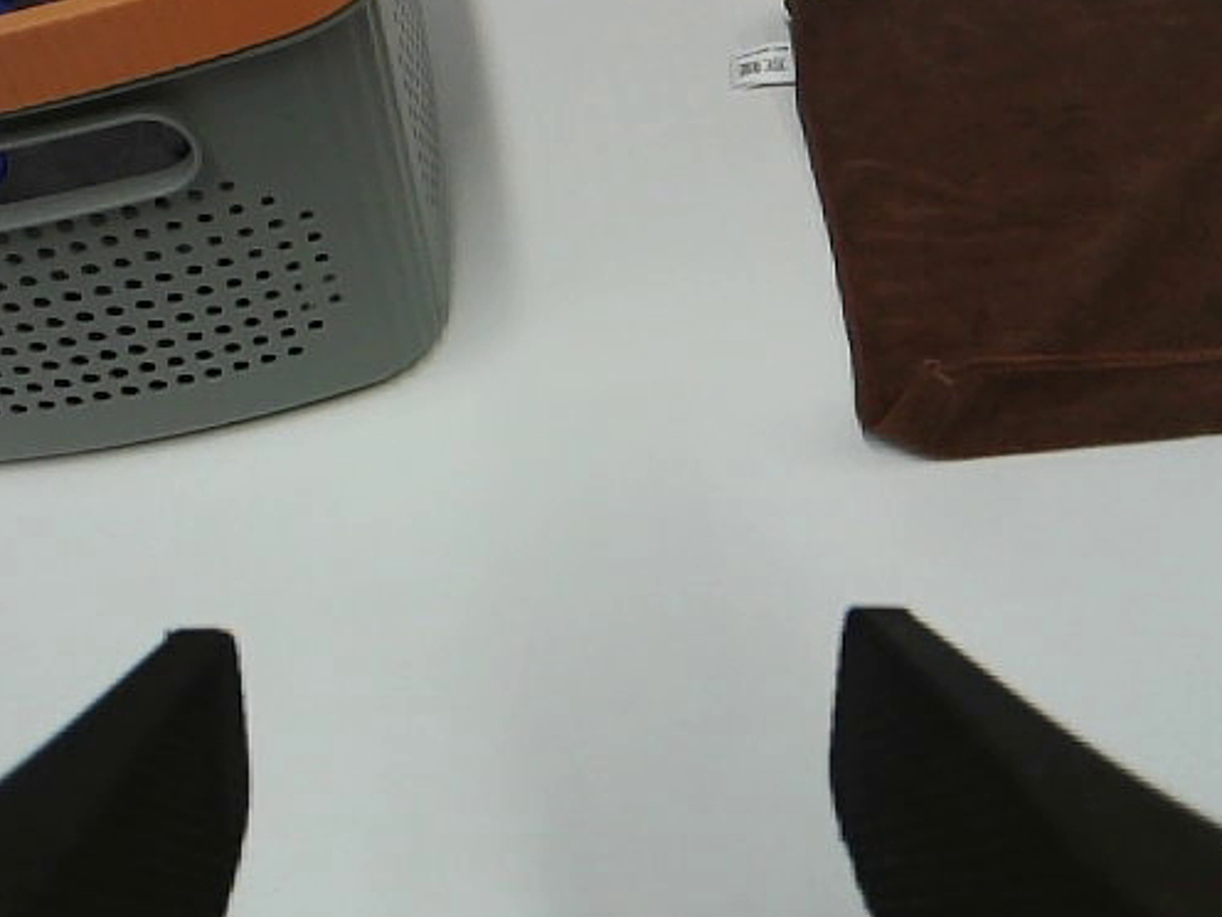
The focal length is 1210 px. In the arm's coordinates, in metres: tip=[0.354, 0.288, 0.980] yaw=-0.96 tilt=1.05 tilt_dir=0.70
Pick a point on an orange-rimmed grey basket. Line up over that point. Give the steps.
Orange-rimmed grey basket: at (259, 277)
Spot straight below the gripper: below the picture
Offset right in the picture ≈ -0.115 m
Offset up in the picture ≈ 0.243 m
Picture right, in the arm's axes = (cos(yaw), sin(yaw)) = (cos(-0.96), sin(-0.96)) = (0.574, -0.819)
Picture up, in the arm's axes = (-sin(yaw), cos(yaw)) = (0.819, 0.574)
Move = offset right · picture right + offset up · picture up = -0.115 · (0.574, -0.819) + 0.243 · (0.819, 0.574) = (0.133, 0.234) m
Target = tip + move = (0.354, 0.288) + (0.133, 0.234) = (0.487, 0.522) m
Length of the move = √(0.133² + 0.234²) = 0.269 m
Lined up already (within 0.02 m)? 0.269 ≥ 0.02, so no
